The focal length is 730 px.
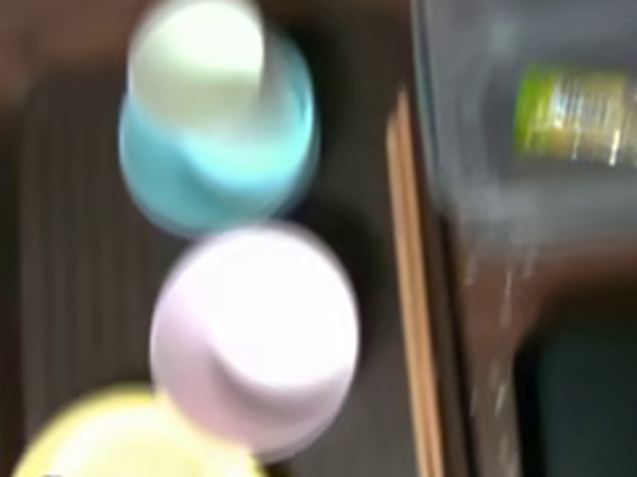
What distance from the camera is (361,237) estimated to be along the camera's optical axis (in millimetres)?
437

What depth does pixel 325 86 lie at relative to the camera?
462mm

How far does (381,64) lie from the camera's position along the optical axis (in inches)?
17.78

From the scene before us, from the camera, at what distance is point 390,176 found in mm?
434

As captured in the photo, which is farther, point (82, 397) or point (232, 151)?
point (82, 397)

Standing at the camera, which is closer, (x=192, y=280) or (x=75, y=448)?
(x=192, y=280)

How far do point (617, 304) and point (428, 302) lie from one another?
106mm

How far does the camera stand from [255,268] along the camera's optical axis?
16.82 inches

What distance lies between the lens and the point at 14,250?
0.519 meters

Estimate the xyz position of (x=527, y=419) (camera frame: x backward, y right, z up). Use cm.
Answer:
(-38.5, 11.5, -9.9)

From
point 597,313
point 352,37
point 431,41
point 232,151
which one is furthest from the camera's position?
point 352,37

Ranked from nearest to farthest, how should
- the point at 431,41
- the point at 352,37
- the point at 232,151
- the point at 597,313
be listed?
the point at 431,41 → the point at 597,313 → the point at 232,151 → the point at 352,37

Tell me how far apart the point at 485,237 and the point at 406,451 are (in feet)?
0.425

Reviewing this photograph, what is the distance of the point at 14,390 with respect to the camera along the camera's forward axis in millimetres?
500

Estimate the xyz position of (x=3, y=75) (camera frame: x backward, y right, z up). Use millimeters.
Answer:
(-551, -214, 112)

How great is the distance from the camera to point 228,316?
44.5 cm

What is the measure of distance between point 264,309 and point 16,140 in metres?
0.220

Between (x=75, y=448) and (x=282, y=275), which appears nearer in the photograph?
(x=282, y=275)

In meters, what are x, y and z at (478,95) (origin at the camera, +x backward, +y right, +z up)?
(-0.424, 0.094, 0.084)

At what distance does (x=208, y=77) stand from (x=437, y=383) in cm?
20.5

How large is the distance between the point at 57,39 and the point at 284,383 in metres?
0.291

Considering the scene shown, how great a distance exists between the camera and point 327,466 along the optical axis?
0.420 m

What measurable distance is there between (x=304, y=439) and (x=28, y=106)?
0.980ft
